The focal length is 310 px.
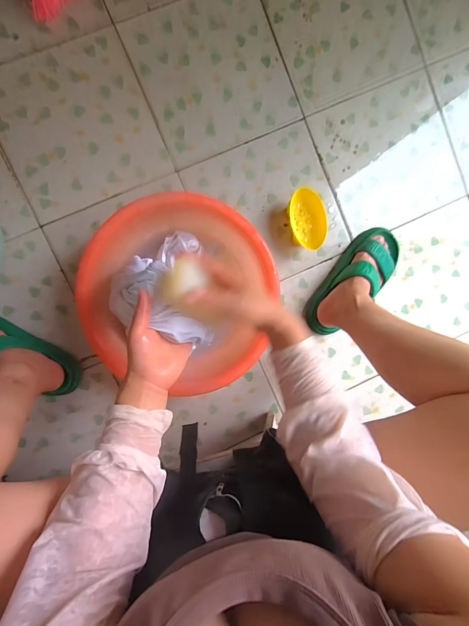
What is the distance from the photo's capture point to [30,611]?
240 millimetres

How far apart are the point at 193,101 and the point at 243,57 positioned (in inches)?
5.56

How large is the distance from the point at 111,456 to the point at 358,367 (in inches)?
22.71

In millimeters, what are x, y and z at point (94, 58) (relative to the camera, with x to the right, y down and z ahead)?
(-279, -506, 623)

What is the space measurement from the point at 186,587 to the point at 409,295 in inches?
27.93

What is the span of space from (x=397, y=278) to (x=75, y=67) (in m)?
0.815

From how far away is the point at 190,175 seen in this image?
2.164 ft

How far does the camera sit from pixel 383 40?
683 mm

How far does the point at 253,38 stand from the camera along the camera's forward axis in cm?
65.4

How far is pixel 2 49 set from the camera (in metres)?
0.609

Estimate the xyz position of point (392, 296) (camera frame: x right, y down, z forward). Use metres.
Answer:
(0.374, -0.039, 0.743)

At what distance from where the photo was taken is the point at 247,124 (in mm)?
667

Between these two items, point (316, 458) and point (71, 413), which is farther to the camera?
point (71, 413)

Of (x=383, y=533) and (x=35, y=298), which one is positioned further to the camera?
(x=35, y=298)

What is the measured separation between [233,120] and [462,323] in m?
0.697

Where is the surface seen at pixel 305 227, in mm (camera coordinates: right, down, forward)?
(152, -183, 674)

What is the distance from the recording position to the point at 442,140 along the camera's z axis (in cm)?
71.3

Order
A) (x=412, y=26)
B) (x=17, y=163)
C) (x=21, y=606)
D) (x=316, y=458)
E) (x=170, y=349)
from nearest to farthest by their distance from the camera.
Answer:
(x=21, y=606) < (x=316, y=458) < (x=170, y=349) < (x=17, y=163) < (x=412, y=26)

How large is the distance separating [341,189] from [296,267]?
0.199 m

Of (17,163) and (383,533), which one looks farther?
(17,163)

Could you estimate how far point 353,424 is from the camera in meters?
0.352

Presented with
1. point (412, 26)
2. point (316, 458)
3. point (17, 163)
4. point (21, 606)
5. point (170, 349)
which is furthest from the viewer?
point (412, 26)

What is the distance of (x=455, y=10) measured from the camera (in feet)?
2.334
